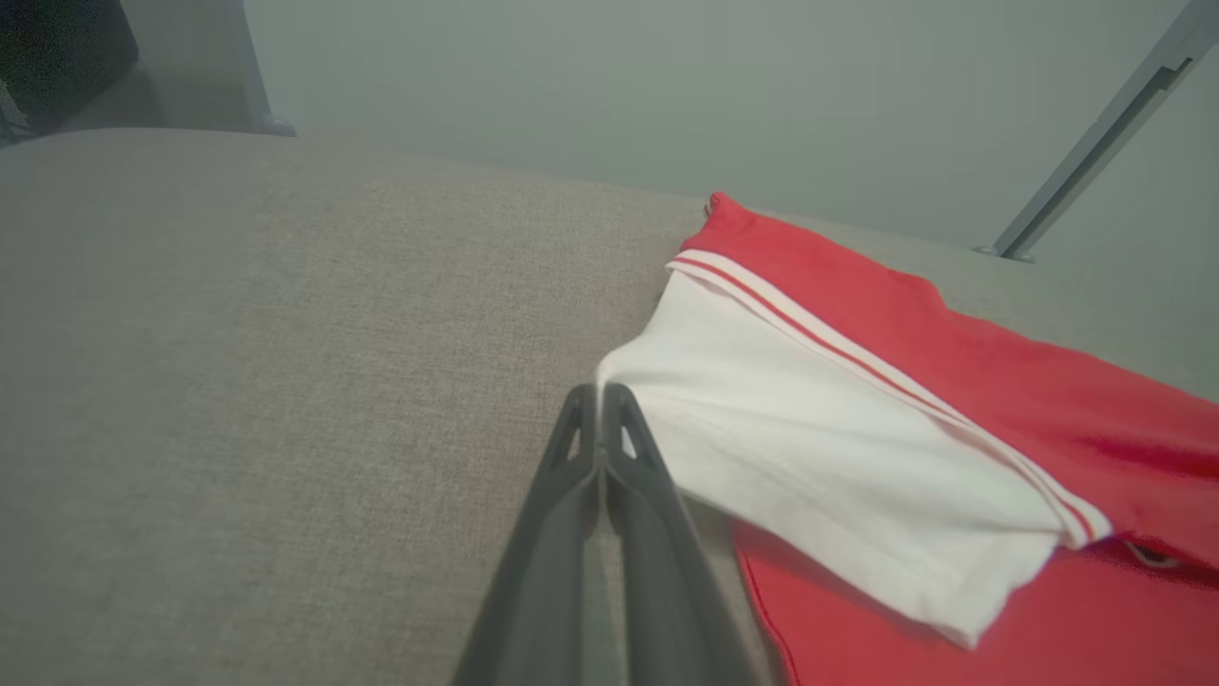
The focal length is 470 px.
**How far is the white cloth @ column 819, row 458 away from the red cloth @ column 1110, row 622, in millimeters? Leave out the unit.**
102

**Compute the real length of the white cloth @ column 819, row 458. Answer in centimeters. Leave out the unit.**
14.0

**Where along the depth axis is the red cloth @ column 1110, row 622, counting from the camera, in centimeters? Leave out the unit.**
12.8

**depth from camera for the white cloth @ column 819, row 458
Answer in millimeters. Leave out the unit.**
132

